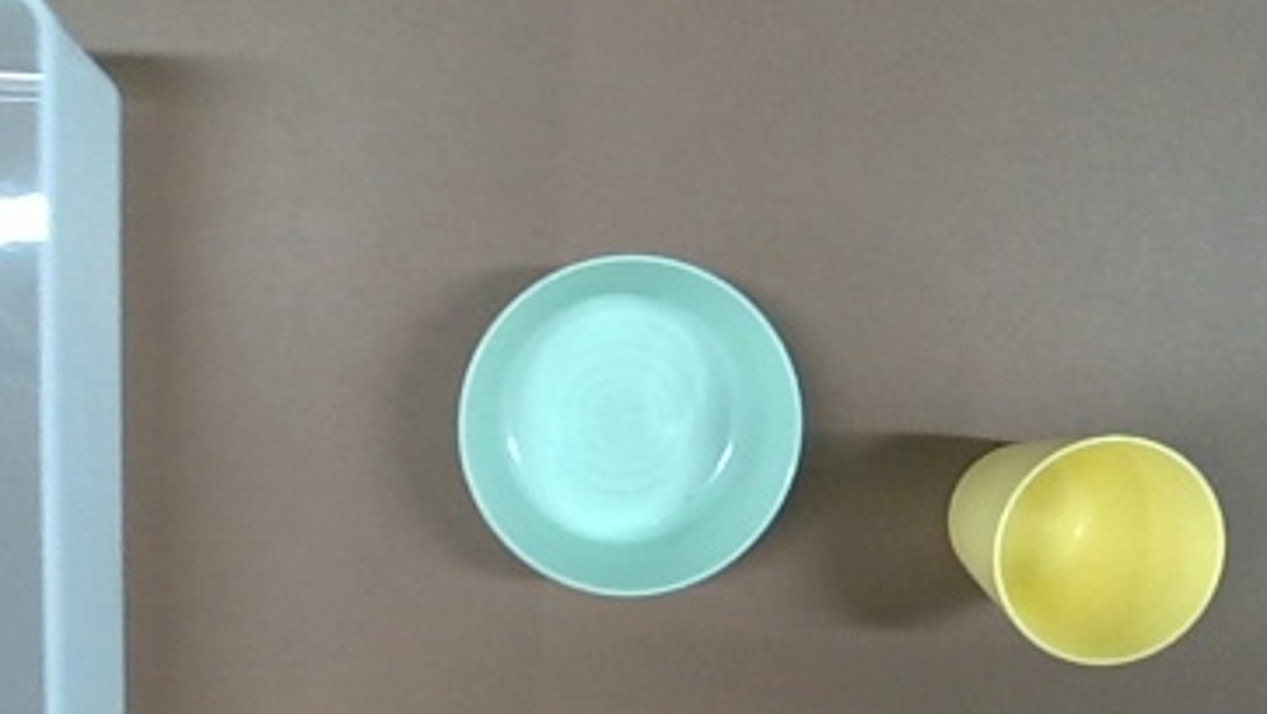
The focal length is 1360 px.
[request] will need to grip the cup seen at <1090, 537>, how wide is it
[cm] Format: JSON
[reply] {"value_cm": 8.9}
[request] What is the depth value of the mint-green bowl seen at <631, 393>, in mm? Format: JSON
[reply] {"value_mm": 517}
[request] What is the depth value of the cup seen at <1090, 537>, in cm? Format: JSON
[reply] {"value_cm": 50.8}
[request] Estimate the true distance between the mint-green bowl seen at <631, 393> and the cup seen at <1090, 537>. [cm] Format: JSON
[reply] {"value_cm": 18.0}
